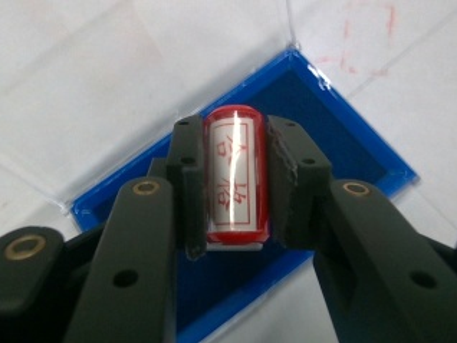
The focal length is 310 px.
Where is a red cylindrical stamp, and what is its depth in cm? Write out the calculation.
Position in the image: (234, 124)
Opposite edges: (234, 105), (238, 244)
Span in the image = √((238 − 234)² + (244 − 105)²) = 139 px
True span ≈ 4.3 cm
Depth = focal length × true span / span in the image = 310 × 4.3 / 139 = 9.6 cm
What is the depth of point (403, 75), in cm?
15.8
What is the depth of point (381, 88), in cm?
15.8
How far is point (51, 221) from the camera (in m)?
0.16
